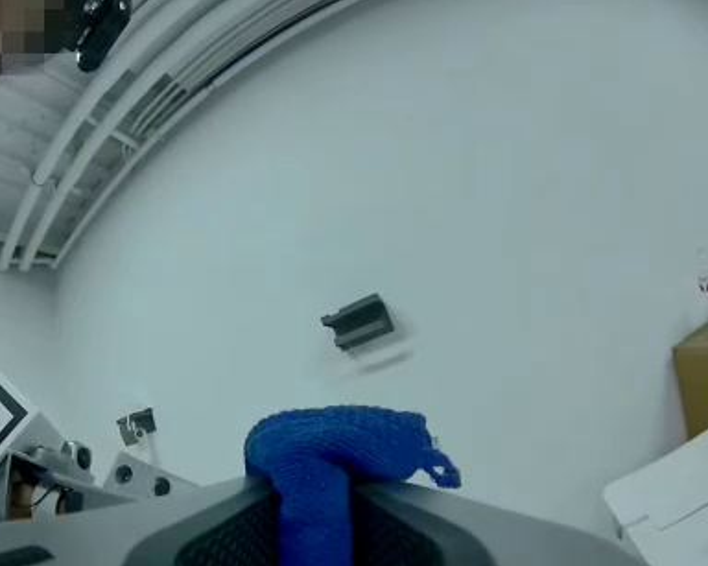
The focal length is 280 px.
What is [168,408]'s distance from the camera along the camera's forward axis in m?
0.94

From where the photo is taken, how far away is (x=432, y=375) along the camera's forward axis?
719mm

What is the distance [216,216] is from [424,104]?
3.010 ft

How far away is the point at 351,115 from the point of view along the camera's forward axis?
103.1 centimetres

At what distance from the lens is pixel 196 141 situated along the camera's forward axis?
1.30 meters

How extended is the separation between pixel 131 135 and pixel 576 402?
7.720 ft

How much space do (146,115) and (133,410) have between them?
164.5cm

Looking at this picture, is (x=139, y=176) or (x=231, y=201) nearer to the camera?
(x=231, y=201)

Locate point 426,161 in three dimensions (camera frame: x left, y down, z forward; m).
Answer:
(-0.237, -0.396, 0.892)

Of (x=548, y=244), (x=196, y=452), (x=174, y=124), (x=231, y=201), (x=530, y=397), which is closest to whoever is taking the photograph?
(x=530, y=397)

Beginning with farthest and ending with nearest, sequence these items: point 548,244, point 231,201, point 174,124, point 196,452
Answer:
point 174,124, point 231,201, point 196,452, point 548,244

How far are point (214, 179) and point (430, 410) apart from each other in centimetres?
126.5

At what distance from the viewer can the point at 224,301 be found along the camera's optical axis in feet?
3.22

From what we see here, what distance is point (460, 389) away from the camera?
0.69m

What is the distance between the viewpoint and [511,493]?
1.874 ft

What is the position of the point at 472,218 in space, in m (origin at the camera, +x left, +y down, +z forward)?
(-0.345, -0.194, 0.801)

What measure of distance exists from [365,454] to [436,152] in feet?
3.22

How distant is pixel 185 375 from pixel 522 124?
1.53 m

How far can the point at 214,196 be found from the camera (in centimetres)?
114.1

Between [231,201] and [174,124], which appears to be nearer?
[231,201]

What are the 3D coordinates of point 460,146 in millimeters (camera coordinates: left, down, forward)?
(-343, -447, 872)

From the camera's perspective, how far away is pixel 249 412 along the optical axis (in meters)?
0.84

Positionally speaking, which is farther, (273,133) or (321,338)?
(273,133)
